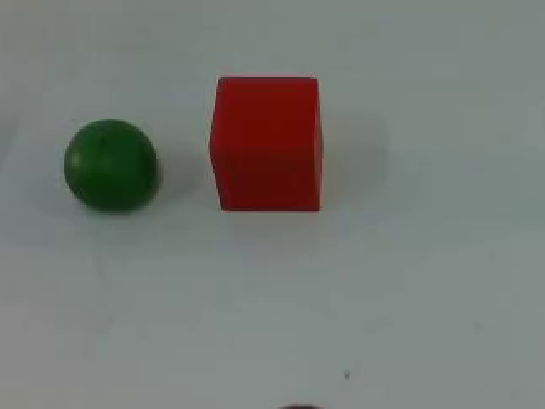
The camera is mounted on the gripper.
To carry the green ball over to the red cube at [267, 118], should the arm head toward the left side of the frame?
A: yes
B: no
B

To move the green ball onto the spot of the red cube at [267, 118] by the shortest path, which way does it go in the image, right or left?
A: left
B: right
B

